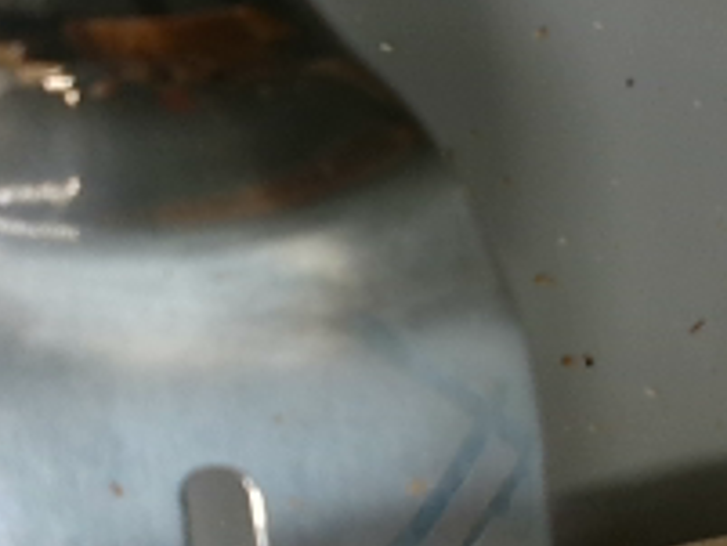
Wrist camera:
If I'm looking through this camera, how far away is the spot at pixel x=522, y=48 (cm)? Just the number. 12.0
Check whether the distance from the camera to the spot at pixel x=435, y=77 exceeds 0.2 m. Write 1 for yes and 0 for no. 0
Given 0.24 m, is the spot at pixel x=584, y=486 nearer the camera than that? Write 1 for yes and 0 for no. 1
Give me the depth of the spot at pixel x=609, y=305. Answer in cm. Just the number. 13.1
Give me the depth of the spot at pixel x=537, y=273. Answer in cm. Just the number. 12.8
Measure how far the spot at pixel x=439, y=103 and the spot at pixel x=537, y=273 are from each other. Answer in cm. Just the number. 2.3
